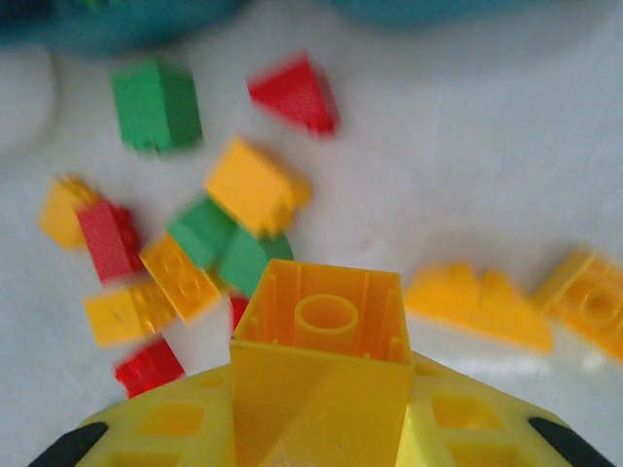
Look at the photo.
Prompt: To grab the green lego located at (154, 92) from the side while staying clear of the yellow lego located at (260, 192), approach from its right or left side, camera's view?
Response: left

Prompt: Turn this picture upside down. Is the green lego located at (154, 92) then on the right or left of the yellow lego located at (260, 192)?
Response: right

